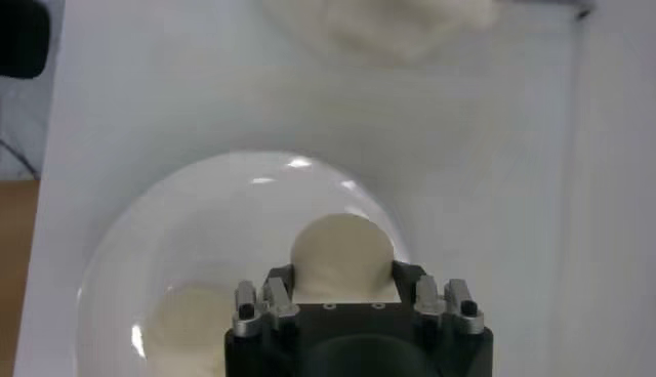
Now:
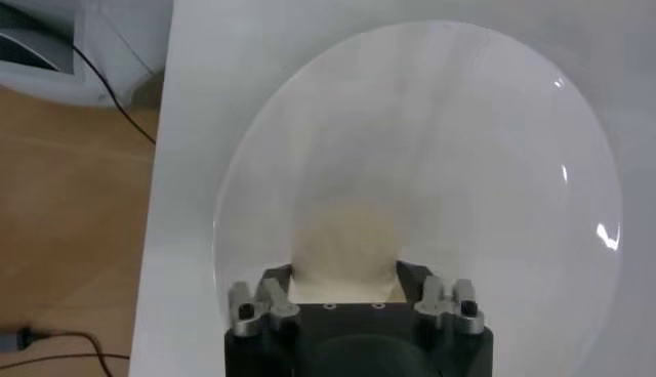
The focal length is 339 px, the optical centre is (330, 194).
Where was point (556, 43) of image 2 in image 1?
[352, 152]
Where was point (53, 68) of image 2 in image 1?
out of view
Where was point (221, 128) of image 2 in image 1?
[87, 237]
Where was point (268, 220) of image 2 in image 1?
[124, 306]
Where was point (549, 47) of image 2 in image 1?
[348, 155]
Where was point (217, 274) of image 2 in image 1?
[78, 354]
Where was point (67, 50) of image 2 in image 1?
out of view
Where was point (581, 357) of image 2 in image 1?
out of view
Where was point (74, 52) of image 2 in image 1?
out of view
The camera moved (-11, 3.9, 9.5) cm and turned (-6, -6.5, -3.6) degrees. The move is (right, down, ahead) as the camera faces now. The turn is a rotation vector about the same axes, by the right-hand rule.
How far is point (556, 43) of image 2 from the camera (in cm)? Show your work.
Same point in image 1: (352, 152)
Lens distortion: small
Without the rotation = (352, 152) rotated by (6, 6.5, 3.6) degrees = (396, 117)
Disparity in x = 396 - 556 = -160 px
Pixels from centre = 396 - 330 = 66 px
Depth = (focal length * move right - pixels from centre * move ahead) / disparity = (339 * (-11) - 66 * 9.5) / (-160) = (-3729 - 627) / (-160) = -4356 / (-160) = 27.2 cm
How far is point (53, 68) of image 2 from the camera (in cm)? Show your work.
Same point in image 1: out of view, so can't triangulate
Depth ~ 67.2 cm
